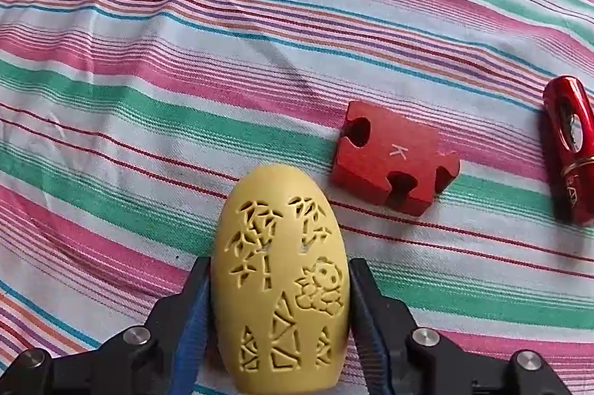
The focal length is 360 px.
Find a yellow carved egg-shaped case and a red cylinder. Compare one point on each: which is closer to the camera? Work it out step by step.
Yellow carved egg-shaped case: pixel (280, 291), depth ≈ 9.6 cm
Red cylinder: pixel (580, 149), depth ≈ 11.7 cm
Compare the depths: 9.6 < 11.7
Closer: yellow carved egg-shaped case
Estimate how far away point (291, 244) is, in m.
0.101
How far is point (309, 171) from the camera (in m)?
0.137
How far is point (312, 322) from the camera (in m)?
0.094
